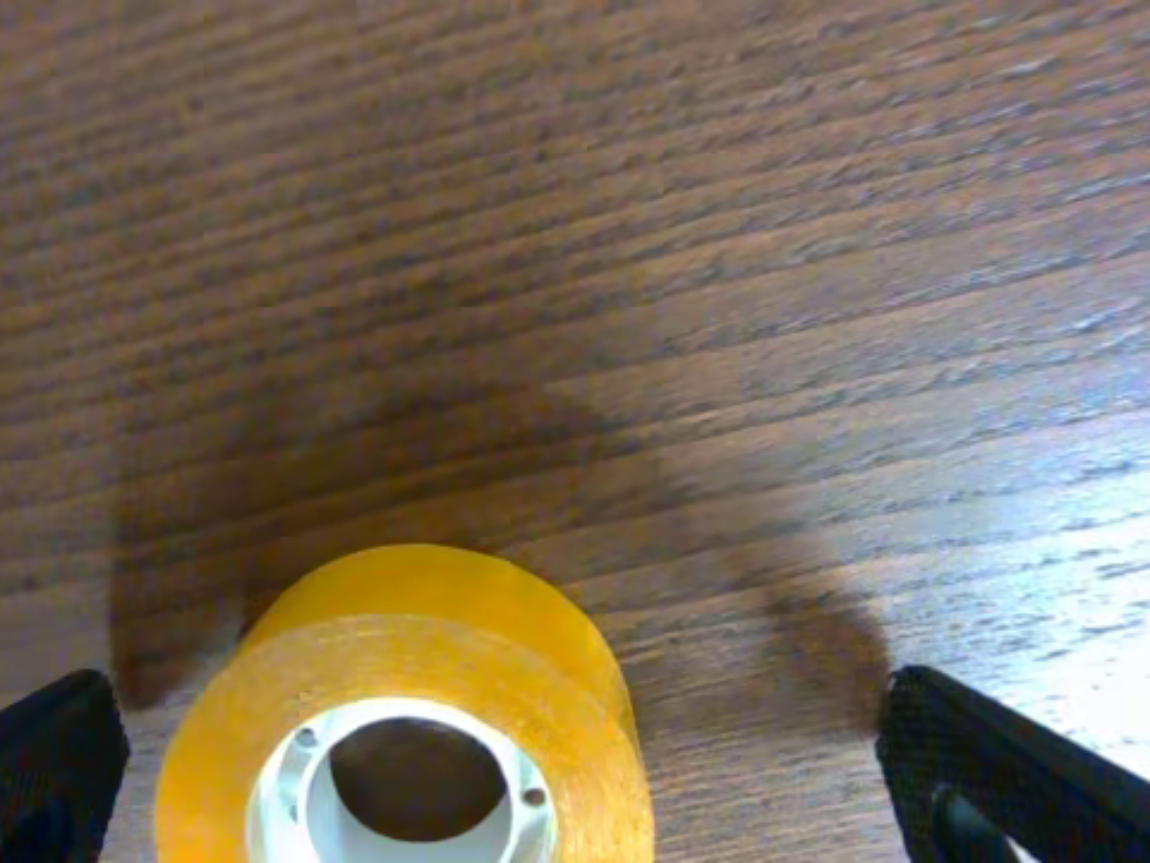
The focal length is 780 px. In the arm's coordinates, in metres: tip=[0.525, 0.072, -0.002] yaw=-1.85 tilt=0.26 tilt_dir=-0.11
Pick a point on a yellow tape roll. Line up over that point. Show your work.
Yellow tape roll: pixel (418, 622)
Where the gripper would land: (503, 708)
Offset right in the image ≈ -0.007 m
Offset up in the image ≈ 0.019 m
Image right, in the arm's axes = (cos(yaw), sin(yaw)) = (cos(-1.85), sin(-1.85)) = (-0.276, -0.961)
Image up, in the arm's axes = (-sin(yaw), cos(yaw)) = (0.961, -0.276)
Move = offset right * image right + offset up * image up = -0.007 * (-0.276, -0.961) + 0.019 * (0.961, -0.276) = (0.020, 0.001) m
Target = tip + move = (0.525, 0.072) + (0.020, 0.001) = (0.545, 0.073) m
Distance to move = sqrt(0.020^2 + 0.001^2) = 0.02002 m
Lined up before the move (within 0.02 m)? 0.02002 >= 0.02, so no
